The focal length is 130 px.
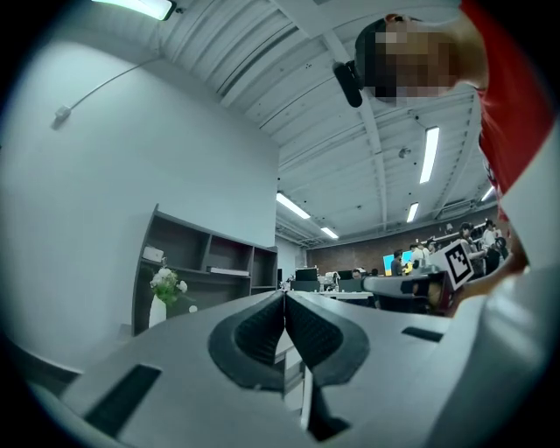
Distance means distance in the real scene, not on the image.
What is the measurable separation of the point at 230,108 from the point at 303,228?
13.081 ft

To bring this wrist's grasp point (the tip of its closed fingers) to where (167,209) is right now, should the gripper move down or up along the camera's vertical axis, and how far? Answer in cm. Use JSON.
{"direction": "up", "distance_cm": 14.0}

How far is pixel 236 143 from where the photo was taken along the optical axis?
1.21 meters

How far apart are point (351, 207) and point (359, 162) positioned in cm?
162.3

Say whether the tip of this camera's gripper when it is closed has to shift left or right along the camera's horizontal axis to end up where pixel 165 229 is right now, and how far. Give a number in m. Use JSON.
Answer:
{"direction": "left", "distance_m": 0.643}

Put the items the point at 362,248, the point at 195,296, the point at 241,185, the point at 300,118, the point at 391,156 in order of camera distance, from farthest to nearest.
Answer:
the point at 362,248 > the point at 391,156 > the point at 300,118 > the point at 241,185 > the point at 195,296

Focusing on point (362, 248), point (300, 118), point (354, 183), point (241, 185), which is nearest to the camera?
point (241, 185)

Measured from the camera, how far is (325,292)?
8.124 feet

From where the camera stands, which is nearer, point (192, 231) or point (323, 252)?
point (192, 231)

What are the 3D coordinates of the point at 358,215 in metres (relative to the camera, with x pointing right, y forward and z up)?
(2.411, 3.757, 0.263)

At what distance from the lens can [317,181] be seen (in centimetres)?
261.6

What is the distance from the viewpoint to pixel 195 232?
0.66 metres

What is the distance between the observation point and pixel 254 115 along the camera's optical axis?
4.801 ft

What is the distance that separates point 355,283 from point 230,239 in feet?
8.02

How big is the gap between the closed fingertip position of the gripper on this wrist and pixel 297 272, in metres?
3.35

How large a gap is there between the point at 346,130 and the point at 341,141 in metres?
0.19

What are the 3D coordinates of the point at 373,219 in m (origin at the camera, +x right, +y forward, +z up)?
(3.100, 3.899, 0.165)

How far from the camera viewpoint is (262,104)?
131.8cm

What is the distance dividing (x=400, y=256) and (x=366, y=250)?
189.9cm

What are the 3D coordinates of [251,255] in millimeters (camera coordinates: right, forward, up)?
(-203, 876, -219)

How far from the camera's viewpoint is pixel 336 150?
6.219ft

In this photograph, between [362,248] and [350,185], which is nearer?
[350,185]

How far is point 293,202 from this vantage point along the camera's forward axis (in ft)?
8.62

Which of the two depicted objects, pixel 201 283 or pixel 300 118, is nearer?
pixel 201 283

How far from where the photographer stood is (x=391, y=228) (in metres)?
4.07

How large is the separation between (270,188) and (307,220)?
280.6 centimetres

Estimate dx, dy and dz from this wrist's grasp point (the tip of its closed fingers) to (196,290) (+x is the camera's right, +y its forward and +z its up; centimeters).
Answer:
(-50.1, 52.9, -33.7)
